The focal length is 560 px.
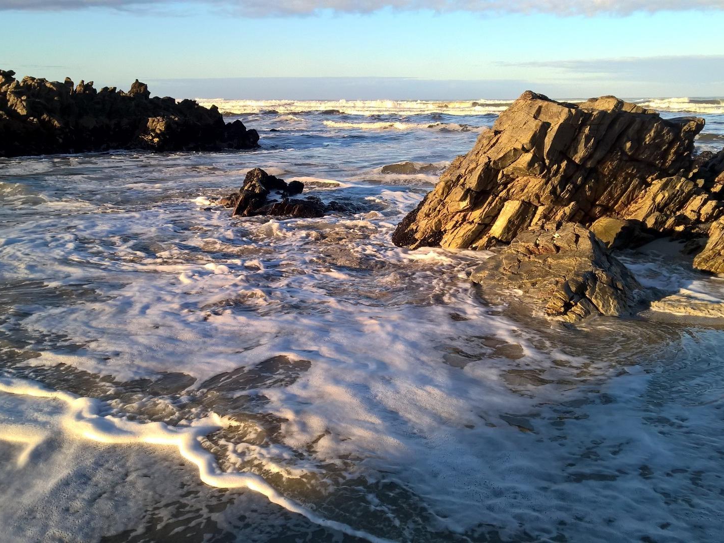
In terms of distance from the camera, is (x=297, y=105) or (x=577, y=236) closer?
(x=577, y=236)

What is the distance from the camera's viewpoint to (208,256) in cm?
794

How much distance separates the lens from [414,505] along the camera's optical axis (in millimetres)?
2892

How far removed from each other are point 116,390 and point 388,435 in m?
2.05

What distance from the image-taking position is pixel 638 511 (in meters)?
2.84

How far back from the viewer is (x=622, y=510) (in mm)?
2839

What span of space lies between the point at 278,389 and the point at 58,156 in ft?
68.4

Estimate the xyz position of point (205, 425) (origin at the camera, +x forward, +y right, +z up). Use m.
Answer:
(3.64, -1.02, -1.00)

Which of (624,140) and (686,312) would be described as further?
(624,140)

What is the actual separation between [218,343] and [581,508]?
3.23 m

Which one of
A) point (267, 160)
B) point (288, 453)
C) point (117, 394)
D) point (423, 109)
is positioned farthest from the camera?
point (423, 109)

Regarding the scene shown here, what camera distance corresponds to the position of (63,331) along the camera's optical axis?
5.14 metres

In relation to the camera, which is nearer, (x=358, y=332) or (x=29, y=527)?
(x=29, y=527)

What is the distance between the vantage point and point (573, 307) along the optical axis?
215 inches

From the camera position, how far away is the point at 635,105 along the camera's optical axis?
337 inches

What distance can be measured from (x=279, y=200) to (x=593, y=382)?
26.4 ft

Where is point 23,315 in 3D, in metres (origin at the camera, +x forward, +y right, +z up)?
(5.52, -3.34, -0.43)

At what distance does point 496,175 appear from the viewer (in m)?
8.03

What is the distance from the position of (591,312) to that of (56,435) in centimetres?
464

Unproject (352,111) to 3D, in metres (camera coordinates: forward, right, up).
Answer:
(53.53, -0.89, 15.37)

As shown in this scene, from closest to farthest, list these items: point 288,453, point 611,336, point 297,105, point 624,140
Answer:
point 288,453
point 611,336
point 624,140
point 297,105

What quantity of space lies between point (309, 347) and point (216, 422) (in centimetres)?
134

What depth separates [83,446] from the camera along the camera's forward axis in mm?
3411
